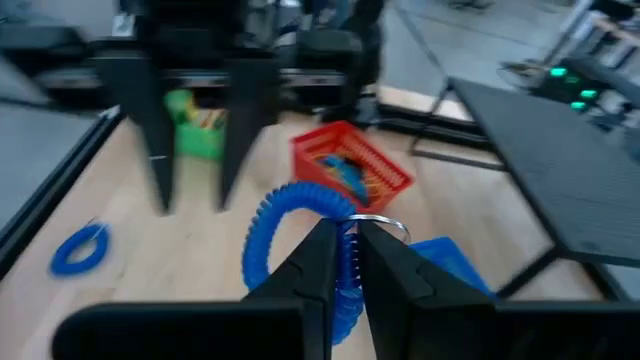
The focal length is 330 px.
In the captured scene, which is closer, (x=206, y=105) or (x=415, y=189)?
(x=206, y=105)

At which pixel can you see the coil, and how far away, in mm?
(345, 262), 101 mm

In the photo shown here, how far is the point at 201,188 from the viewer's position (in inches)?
16.57

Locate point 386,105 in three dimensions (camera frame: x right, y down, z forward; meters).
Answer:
(0.139, -0.149, 0.667)

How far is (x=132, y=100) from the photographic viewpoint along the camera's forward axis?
0.16 meters

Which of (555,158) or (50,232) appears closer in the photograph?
(50,232)

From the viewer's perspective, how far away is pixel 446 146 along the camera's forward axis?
0.65 metres

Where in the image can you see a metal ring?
[384,218]

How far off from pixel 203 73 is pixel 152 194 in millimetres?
264

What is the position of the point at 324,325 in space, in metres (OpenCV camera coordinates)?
(0.001, 0.028, 0.061)

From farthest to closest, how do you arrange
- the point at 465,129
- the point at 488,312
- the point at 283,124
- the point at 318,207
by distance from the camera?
the point at 465,129 > the point at 283,124 > the point at 318,207 > the point at 488,312

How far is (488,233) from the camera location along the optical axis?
0.50m

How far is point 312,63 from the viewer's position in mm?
194

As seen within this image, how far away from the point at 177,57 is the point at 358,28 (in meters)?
0.37

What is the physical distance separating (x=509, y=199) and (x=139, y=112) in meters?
0.60

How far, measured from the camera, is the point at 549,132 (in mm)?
441

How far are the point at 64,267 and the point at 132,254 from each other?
5.7 centimetres

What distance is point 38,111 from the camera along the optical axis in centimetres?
158.6

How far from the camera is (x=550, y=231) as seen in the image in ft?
0.97
